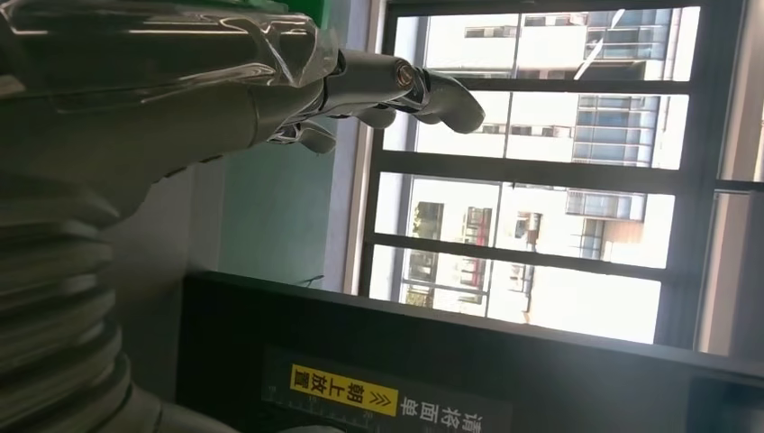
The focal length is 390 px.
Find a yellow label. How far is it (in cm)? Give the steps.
Location: (338, 388)
Edges: (291, 376), (397, 403)
Span in the image = √((397 - 291)² + (403 - 376)²) = 109 px
Actual span ≈ 9.1 cm
Depth = focal length × actual span / span in the image = 390 × 9.1 / 109 = 32.6 cm
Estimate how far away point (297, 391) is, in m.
0.320
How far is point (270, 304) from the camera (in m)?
0.330
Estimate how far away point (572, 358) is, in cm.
25.7
